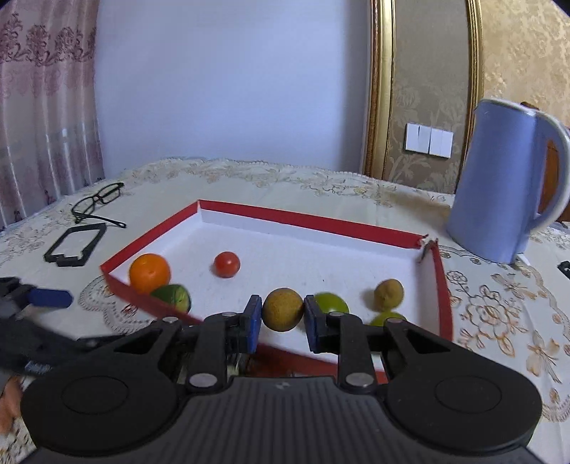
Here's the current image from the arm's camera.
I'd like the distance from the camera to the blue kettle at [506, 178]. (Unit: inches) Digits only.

10.0

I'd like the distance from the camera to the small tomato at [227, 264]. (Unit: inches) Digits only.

10.1

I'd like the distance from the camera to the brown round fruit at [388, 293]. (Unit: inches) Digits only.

8.6

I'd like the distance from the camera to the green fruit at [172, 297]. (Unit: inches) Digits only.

8.1

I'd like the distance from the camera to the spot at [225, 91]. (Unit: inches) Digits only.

34.3

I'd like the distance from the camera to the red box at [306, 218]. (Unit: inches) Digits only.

12.7

